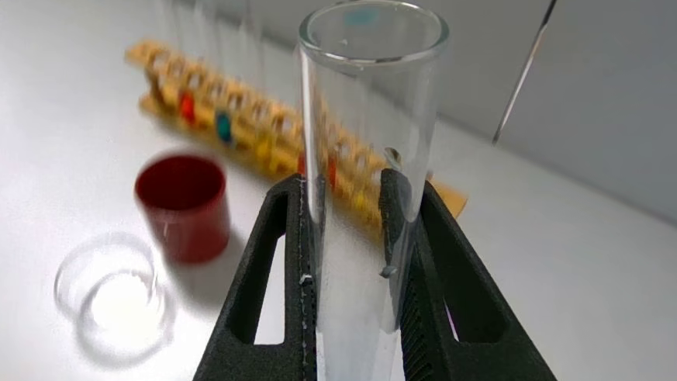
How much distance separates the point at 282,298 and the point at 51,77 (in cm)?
46.4

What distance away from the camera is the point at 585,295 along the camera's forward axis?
0.504 m

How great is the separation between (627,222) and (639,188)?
38mm

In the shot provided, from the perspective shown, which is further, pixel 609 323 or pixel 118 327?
pixel 609 323

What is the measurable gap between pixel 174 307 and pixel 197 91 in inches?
8.89

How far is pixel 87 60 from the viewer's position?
697 mm

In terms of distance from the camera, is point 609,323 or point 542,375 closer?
point 542,375

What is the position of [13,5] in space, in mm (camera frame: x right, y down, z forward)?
(-517, -294, 779)

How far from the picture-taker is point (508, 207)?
22.58 inches

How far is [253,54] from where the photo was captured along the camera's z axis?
72.6 cm

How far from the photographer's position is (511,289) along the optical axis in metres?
0.503

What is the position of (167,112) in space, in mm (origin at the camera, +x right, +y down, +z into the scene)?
(-212, -97, 619)

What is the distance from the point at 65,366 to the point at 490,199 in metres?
0.460

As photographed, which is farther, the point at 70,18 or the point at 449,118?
the point at 70,18

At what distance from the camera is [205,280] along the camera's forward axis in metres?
0.483

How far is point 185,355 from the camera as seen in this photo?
432mm

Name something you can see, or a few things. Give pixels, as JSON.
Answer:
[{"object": "tube", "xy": [362, 159]}]

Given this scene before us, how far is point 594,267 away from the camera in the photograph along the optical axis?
528 mm
